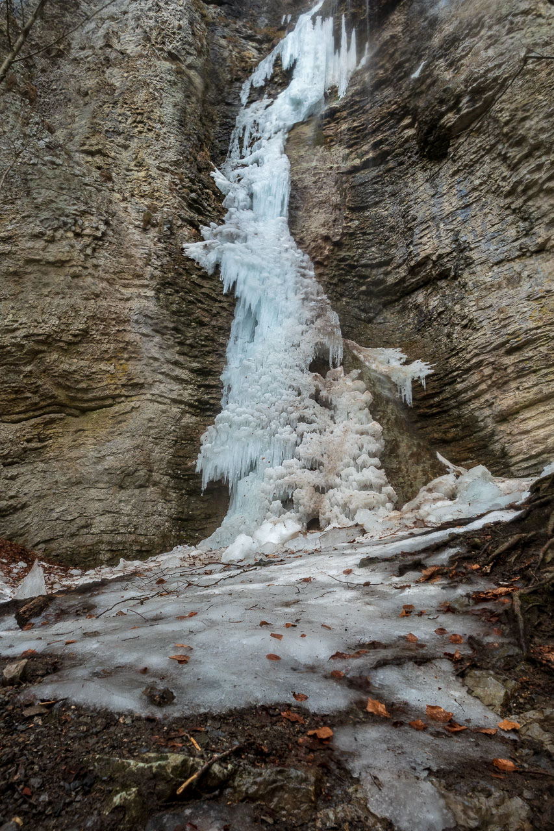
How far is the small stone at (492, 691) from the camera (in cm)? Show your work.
Endpoints: (467, 671), (509, 698)
True size ≈ 22.9 cm
Size in pixels = √((509 − 467)² + (698 − 671)²) = 50 px
Focal length ≈ 440 px
Depth = focal length × true size ÷ size in pixels = 440 × 22.9 ÷ 50 = 201.5 cm
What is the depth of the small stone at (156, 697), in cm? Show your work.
Endpoints: (142, 692), (175, 698)
True size ≈ 14.1 cm
Size in pixels = √((175 − 142)² + (698 − 692)²) = 34 px
Depth = focal length × true size ÷ size in pixels = 440 × 14.1 ÷ 34 = 182.5 cm
